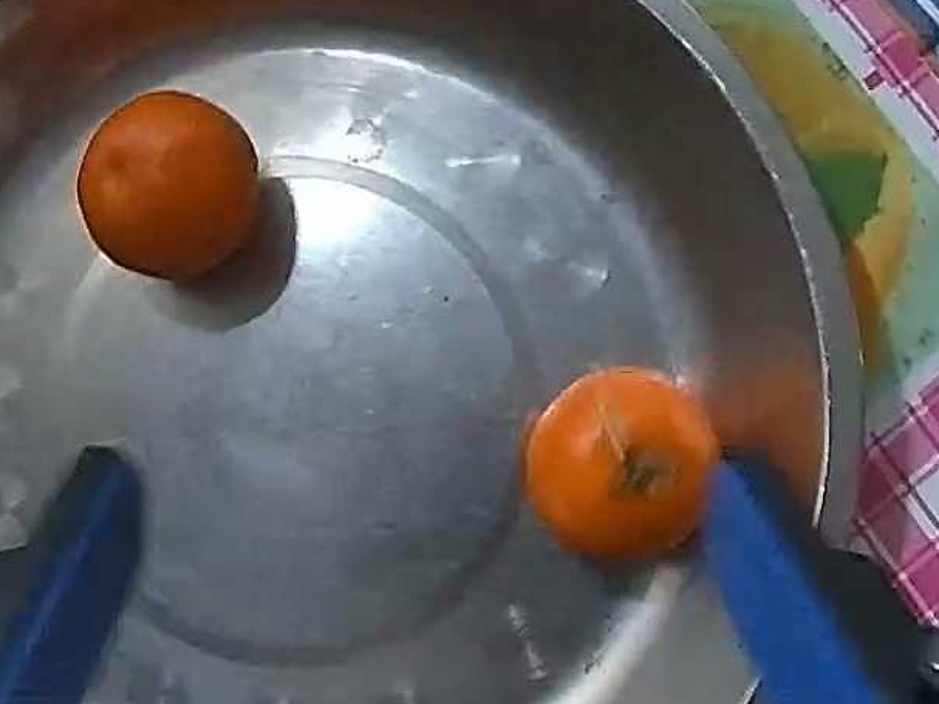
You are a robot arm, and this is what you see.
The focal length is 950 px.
### If a spotlight crossed the photo starting at the left edge, would it light the tangerine near (169, 167) before or after lighting the centre?
A: after
B: before
B

### Would a small pan to the right move the tangerine near (169, 167) closer to the edge of the picture?
A: yes
B: no
A

